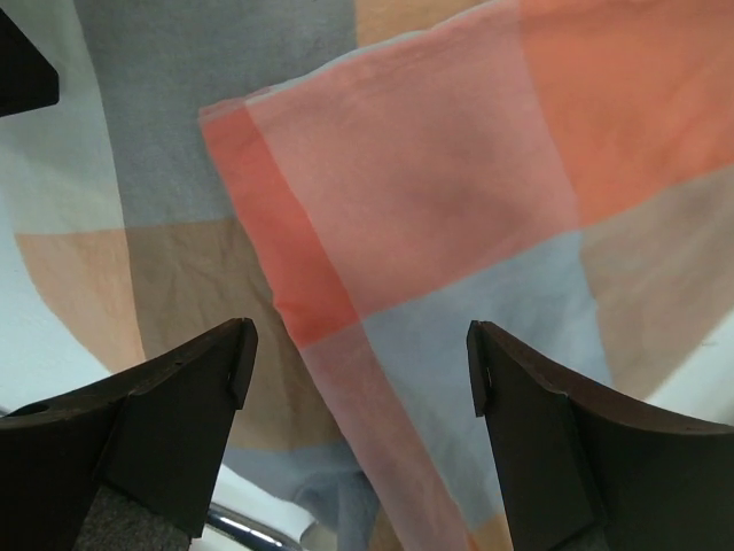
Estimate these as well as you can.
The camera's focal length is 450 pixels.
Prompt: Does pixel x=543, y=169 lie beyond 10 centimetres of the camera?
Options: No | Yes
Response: Yes

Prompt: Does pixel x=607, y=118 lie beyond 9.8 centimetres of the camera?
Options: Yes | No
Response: Yes

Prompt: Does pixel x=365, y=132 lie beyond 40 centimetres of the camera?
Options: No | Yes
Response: No

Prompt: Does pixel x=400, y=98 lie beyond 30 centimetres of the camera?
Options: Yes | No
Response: No

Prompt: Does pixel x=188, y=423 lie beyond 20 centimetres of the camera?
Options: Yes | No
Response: No

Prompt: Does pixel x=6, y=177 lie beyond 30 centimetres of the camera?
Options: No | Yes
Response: No

